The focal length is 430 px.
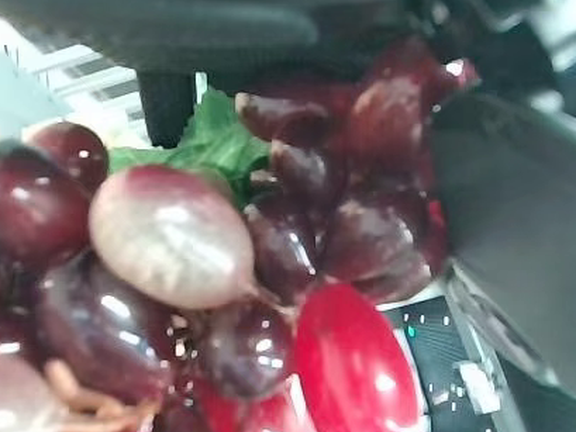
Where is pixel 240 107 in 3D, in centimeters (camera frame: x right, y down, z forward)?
(-1.0, -2.4, 9.1)

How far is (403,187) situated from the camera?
0.08 m

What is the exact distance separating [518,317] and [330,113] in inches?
1.91

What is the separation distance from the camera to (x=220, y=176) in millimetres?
99

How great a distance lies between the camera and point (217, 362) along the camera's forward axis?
7.2 cm

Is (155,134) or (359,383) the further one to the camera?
(155,134)

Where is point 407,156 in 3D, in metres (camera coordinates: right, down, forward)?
(0.021, -0.011, 0.076)

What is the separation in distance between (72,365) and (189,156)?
0.06 meters

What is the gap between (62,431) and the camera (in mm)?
63

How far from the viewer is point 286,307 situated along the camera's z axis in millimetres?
79

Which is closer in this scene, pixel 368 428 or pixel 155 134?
pixel 368 428

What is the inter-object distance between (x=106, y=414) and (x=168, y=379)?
1.1 centimetres

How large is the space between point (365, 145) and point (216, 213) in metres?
0.03

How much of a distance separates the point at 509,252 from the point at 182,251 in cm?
5.1

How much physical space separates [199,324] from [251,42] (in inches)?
1.87

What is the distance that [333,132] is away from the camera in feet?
0.27

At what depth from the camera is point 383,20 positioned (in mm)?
61

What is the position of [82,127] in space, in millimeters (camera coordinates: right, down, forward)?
(-42, -18, 84)

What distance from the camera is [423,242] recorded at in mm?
76

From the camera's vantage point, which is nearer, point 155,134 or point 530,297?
point 530,297

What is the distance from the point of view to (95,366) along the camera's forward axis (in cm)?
6.6
